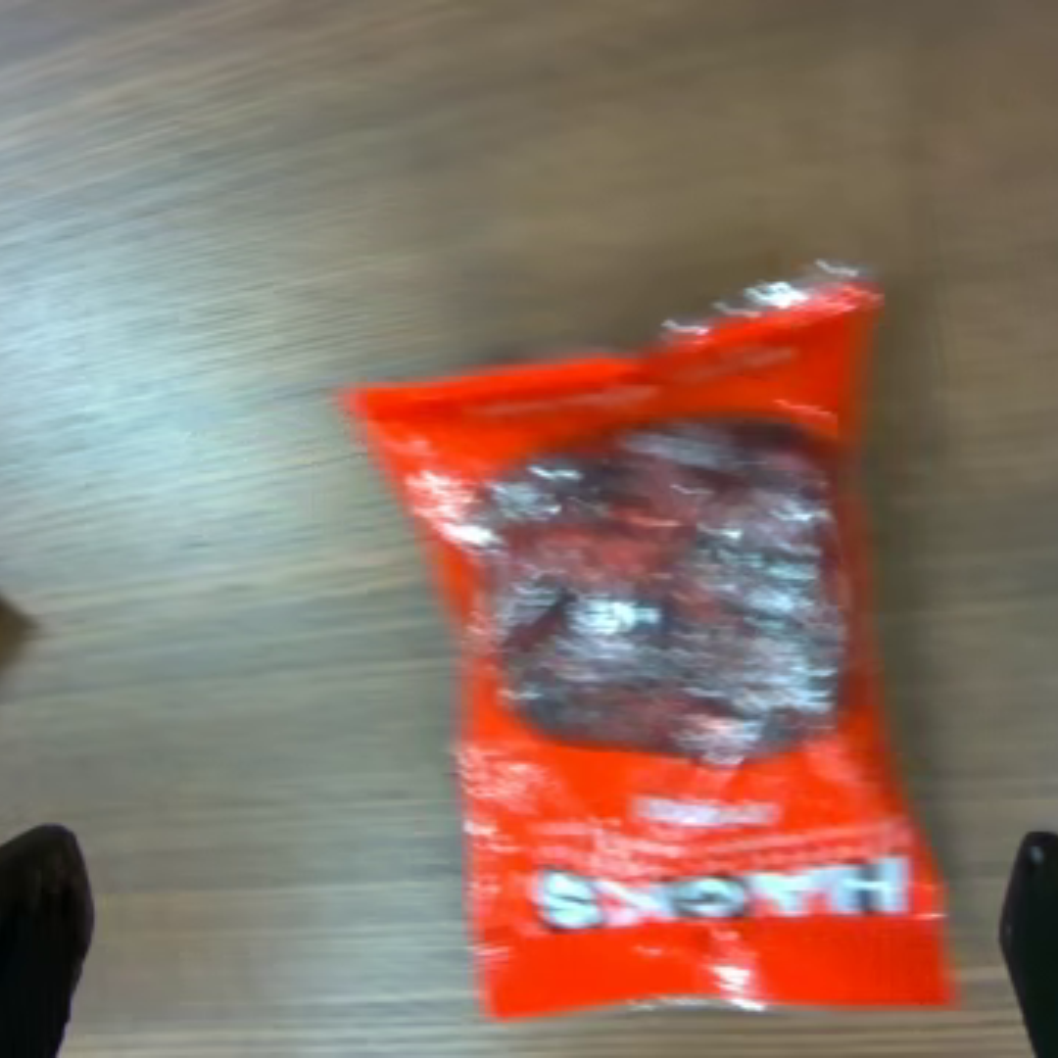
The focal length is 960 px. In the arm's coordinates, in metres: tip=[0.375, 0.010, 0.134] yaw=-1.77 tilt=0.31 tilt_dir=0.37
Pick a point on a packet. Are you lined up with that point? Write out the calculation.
Packet: at (695, 853)
Going straight down, the gripper lands at: (641, 602)
Gap right in the image ≈ 0.013 m
Gap up in the image ≈ -0.062 m
Image right, in the arm's axes = (cos(yaw), sin(yaw)) = (cos(-1.77), sin(-1.77)) = (-0.198, -0.980)
Image up, in the arm's axes = (-sin(yaw), cos(yaw)) = (0.980, -0.198)
Move = gap right × image right + gap up × image up = 0.013 × (-0.198, -0.980) + (-0.062) × (0.980, -0.198) = (-0.063, 0.000) m
Goal = tip + move = (0.375, 0.010) + (-0.063, 0.000) = (0.312, 0.010) m
Distance to move = √((-0.063)² + 0.000²) = 0.063 m
Lined up (within 0.02 m)? 0.063 ≥ 0.02, so no
